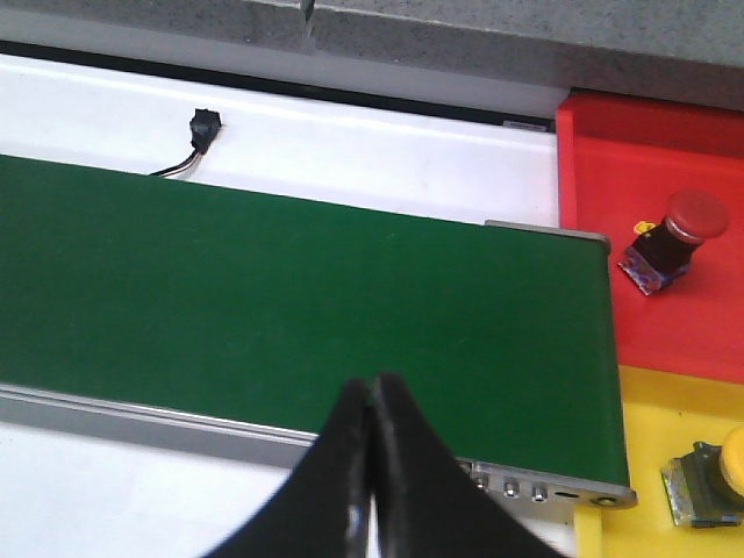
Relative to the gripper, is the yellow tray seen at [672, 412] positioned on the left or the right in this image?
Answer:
right
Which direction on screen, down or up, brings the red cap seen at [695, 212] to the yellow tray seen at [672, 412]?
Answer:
down
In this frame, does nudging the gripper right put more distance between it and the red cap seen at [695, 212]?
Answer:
no
